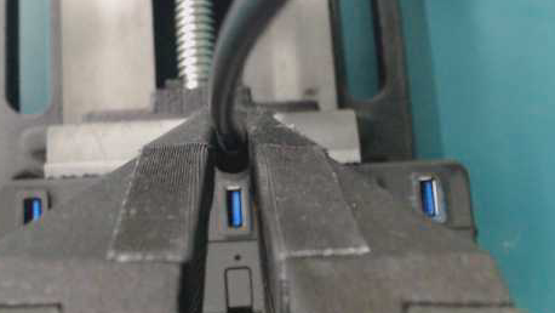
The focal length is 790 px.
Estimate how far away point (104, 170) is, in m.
0.248
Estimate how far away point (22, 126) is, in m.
0.294
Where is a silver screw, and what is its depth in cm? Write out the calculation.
Location: (195, 29)
Edge pixels: (176, 2), (211, 1)
Apparent size = sqrt((211 - 176)**2 + (2 - 1)**2) = 35 px
True size ~ 1.2 cm
Depth = focal length * true size / apparent size = 790 * 1.2 / 35 = 27.1 cm
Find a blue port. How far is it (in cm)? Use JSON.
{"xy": [233, 194], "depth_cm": 24.9}
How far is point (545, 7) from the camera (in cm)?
32.7
